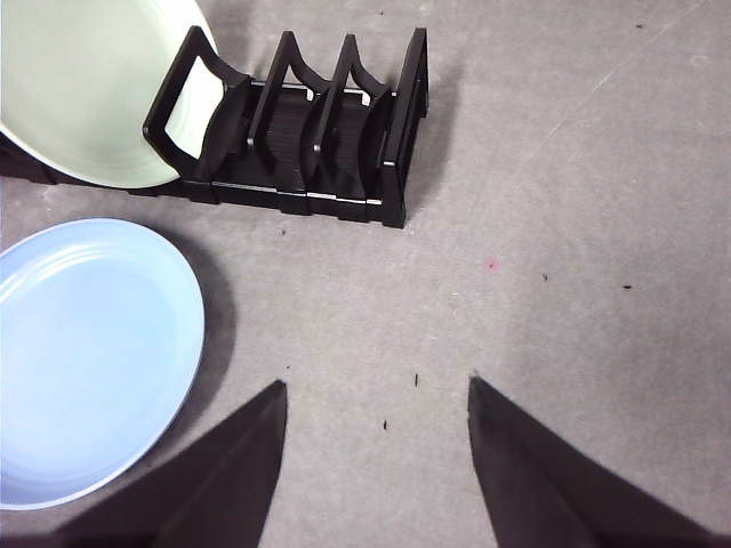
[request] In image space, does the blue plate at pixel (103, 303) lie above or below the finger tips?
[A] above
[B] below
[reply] [A] above
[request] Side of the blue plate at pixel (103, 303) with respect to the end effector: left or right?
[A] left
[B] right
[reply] [A] left
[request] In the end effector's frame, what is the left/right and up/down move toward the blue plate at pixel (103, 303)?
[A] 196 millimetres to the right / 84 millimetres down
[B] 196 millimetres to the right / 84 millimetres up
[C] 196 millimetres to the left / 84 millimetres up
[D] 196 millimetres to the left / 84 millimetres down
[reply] [D] 196 millimetres to the left / 84 millimetres down
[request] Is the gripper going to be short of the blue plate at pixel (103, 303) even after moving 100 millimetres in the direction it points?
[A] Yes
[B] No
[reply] [A] Yes
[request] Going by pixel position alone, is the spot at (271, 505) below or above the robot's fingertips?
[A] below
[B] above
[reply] [A] below
